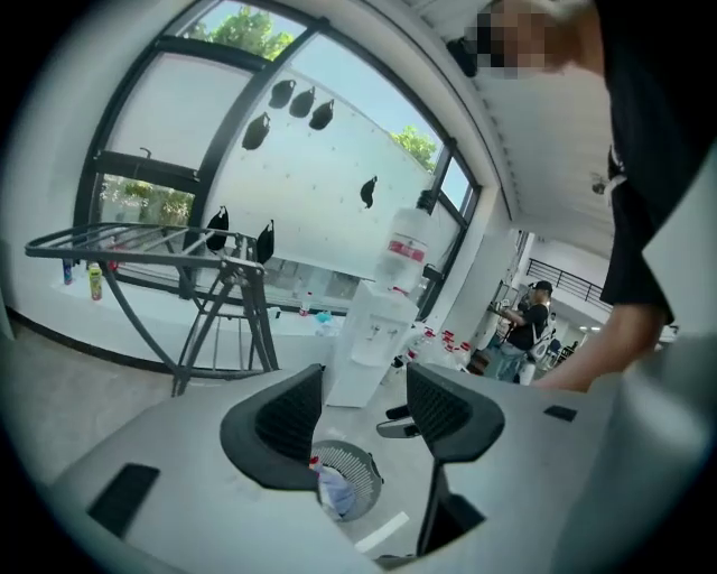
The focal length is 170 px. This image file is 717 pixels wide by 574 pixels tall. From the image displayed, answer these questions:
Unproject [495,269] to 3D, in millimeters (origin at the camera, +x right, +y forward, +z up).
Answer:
(1589, 1709, 184)

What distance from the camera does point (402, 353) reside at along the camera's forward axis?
1.71 metres

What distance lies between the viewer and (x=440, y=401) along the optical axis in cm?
6.3

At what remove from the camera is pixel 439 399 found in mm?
64

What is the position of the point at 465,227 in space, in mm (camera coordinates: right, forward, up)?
(1397, 2023, 789)

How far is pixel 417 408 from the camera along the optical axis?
0.08m

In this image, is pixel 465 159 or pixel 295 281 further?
pixel 465 159

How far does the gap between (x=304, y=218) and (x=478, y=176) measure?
2.29 metres

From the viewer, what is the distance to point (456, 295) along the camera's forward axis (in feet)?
6.70

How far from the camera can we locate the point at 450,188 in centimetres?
174.7

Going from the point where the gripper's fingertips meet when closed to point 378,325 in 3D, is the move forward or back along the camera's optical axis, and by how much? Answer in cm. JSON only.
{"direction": "forward", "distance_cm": 75.6}

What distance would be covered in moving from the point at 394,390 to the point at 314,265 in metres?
1.27

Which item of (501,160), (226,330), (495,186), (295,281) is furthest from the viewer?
(495,186)

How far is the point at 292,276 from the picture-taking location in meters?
1.21

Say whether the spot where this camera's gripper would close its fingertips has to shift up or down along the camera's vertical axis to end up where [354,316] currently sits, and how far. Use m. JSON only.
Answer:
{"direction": "down", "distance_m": 0.131}

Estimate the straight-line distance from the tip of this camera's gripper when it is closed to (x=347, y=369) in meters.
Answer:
0.90

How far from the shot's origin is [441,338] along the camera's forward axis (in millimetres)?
1624

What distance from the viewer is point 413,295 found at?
83.98 inches

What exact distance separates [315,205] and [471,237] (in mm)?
2011

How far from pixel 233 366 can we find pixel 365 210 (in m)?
1.44

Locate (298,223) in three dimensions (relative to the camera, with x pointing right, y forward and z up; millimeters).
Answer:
(-434, 1070, 417)

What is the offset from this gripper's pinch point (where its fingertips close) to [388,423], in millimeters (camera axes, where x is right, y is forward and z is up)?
(42, 164, -216)

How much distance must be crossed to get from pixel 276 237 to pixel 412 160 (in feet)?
4.45

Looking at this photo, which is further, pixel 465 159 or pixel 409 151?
pixel 465 159

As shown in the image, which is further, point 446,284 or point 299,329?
point 446,284

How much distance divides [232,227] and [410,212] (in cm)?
104.3

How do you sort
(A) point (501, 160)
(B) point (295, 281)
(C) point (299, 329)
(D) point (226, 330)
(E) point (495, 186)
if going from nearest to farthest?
(D) point (226, 330) → (C) point (299, 329) → (B) point (295, 281) → (A) point (501, 160) → (E) point (495, 186)
